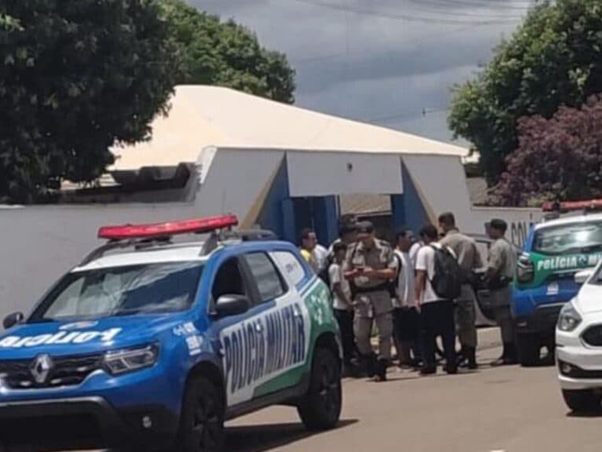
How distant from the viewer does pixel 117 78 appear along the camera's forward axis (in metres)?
20.5

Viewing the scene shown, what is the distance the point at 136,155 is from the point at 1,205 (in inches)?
290

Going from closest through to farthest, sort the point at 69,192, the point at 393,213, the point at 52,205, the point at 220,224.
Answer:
the point at 220,224
the point at 52,205
the point at 69,192
the point at 393,213

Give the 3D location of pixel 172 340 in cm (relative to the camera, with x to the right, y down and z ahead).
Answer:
(-96, 86, 1166)

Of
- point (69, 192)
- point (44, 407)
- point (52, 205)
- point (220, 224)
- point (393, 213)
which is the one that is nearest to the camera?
point (44, 407)

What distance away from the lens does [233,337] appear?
1252 centimetres

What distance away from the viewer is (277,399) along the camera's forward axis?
43.7 feet

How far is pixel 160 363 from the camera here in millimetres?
11461

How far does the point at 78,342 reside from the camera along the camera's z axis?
11623 millimetres

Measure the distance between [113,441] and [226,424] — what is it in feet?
14.5

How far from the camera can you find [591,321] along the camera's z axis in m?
12.8

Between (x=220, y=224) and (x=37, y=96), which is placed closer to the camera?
(x=220, y=224)

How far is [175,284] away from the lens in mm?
12680

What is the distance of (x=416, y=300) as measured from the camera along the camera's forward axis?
762 inches

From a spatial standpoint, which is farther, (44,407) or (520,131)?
(520,131)

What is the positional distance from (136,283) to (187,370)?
1.41 meters

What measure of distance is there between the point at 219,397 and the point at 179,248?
1639mm

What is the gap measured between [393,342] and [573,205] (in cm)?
378

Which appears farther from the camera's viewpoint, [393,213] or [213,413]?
[393,213]

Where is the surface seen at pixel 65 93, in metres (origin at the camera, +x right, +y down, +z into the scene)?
(-3.04, -1.71, 20.16)

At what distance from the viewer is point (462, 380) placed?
1820cm

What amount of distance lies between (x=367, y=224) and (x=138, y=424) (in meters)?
7.83

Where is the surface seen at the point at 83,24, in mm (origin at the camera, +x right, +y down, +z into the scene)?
(-2824, -2611, 20250)
